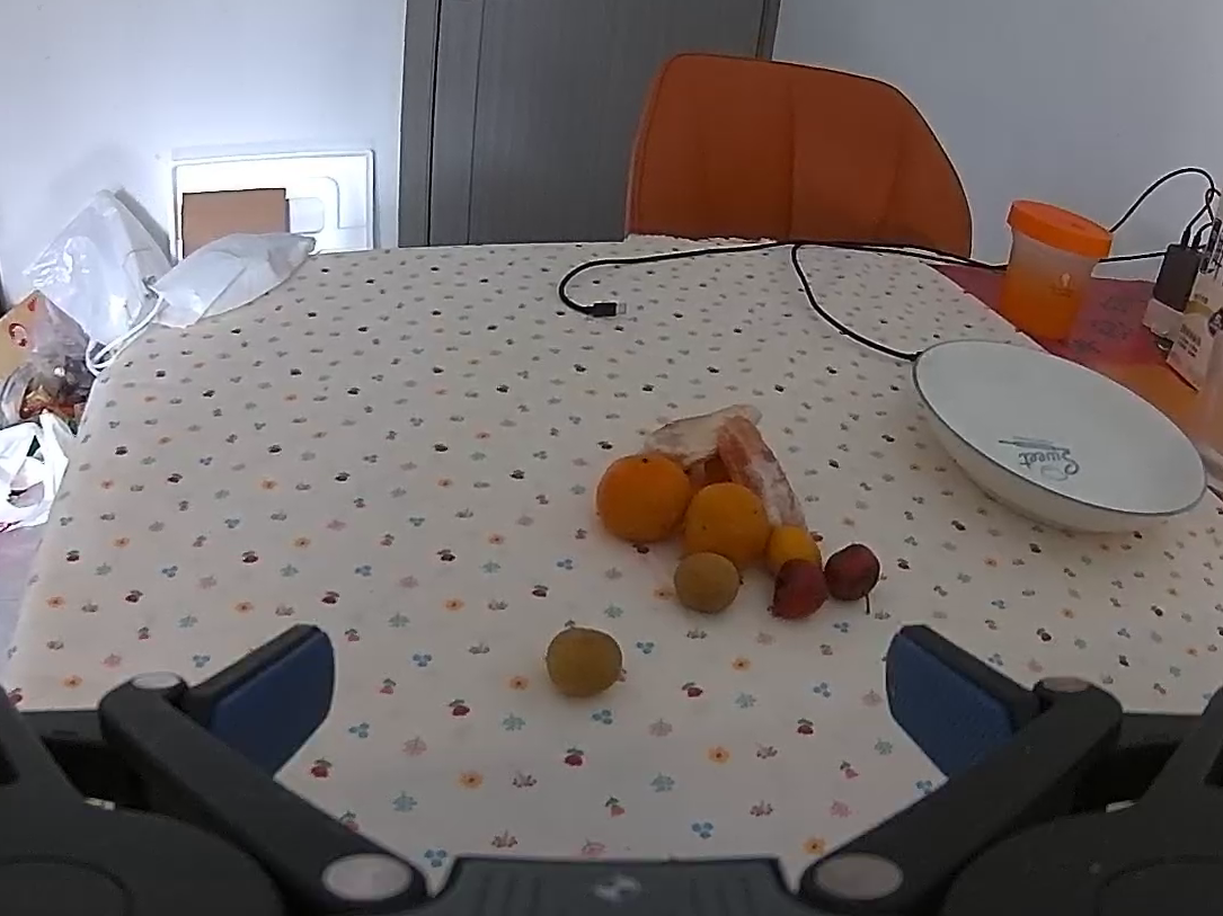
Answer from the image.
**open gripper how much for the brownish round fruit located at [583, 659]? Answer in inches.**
Maybe 1.1 inches.

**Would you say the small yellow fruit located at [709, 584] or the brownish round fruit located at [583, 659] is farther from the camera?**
The small yellow fruit, I'd say.

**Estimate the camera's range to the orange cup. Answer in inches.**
That's 25.4 inches.

